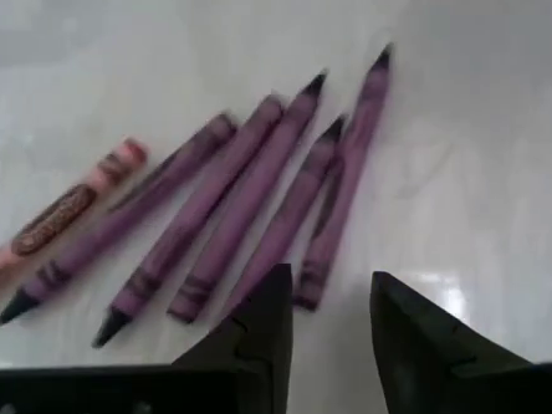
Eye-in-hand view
Up or down in the image to point at the thin purple wax crayon near <261, 175>? Answer: Should be up.
quick check: the thin purple wax crayon near <261, 175> left or right of the tool tip Answer: Left, no doubt.
